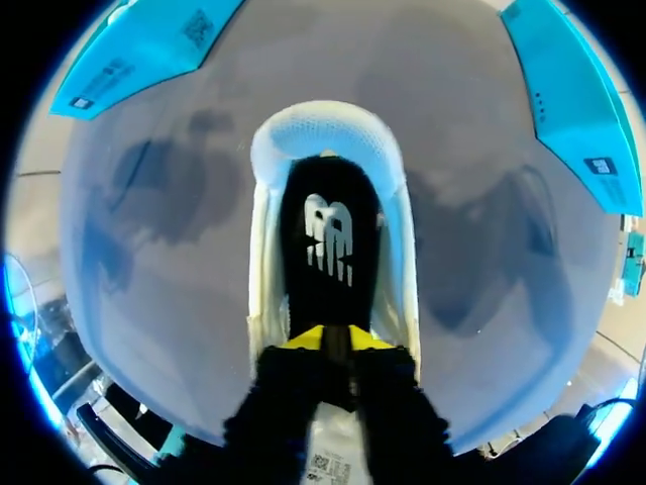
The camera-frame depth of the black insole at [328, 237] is 0.129 m.
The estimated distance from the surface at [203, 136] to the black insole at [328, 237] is 0.159 m.
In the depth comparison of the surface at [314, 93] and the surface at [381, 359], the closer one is the surface at [381, 359].
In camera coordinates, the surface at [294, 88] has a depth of 0.146 m.
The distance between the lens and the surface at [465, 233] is 0.171 m.
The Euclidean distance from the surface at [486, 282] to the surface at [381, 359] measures 0.172 m.
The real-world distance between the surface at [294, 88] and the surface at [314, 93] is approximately 0.020 m.
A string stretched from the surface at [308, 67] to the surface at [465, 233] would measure 0.213 m.
